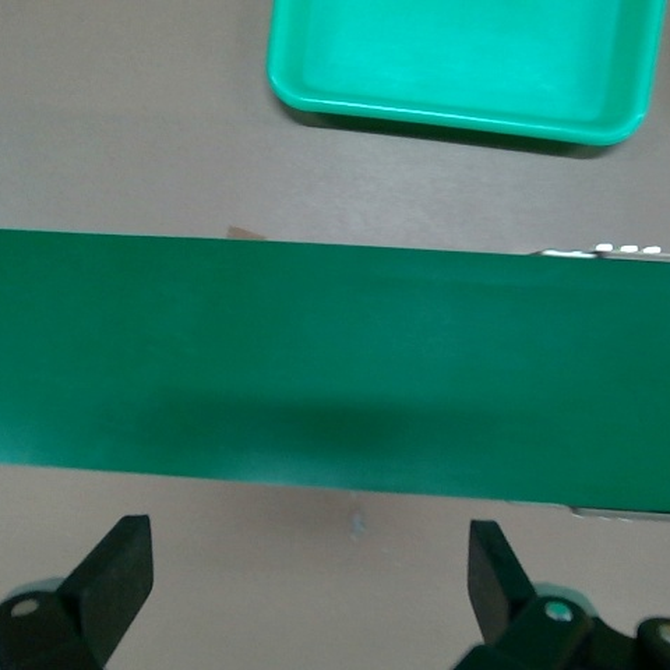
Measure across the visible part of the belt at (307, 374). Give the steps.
Physical size ≈ 14.6 cm
Opposite edges: (302, 485), (314, 245)
Size in pixels = √((314 − 302)² + (485 − 245)²) = 240 px
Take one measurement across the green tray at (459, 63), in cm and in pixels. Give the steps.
Physical size ≈ 25.4 cm
Opposite edges: (267, 73), (653, 73)
Size in pixels = 653 − 267 = 386 px
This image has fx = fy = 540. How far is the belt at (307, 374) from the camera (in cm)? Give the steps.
Distance from the camera = focal length × physical size / size in pixels = 540 × 14.6 / 240 = 32.9 cm
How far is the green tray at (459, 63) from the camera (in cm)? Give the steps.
Distance from the camera = focal length × physical size / size in pixels = 540 × 25.4 / 386 = 35.5 cm
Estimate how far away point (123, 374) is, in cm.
33.2
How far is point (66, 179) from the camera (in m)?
0.397
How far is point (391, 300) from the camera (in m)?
0.321
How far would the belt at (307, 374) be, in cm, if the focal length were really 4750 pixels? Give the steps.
Distance from the camera = focal length × physical size / size in pixels = 4750 × 14.6 / 240 = 289.0 cm
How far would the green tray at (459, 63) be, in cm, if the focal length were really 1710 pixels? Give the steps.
Distance from the camera = focal length × physical size / size in pixels = 1710 × 25.4 / 386 = 112.5 cm
